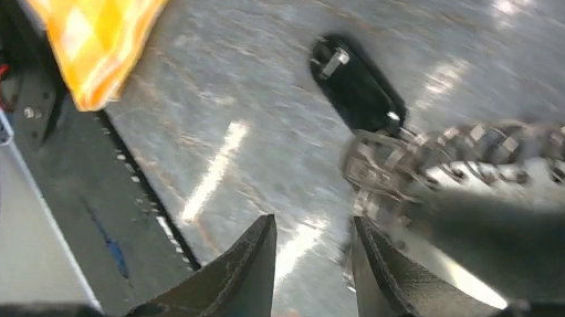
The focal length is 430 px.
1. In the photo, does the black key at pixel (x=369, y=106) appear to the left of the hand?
no
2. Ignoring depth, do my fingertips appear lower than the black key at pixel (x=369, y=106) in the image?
yes
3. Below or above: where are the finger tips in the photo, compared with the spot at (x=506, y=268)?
above
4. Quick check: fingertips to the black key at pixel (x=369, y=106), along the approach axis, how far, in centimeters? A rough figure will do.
roughly 4 cm
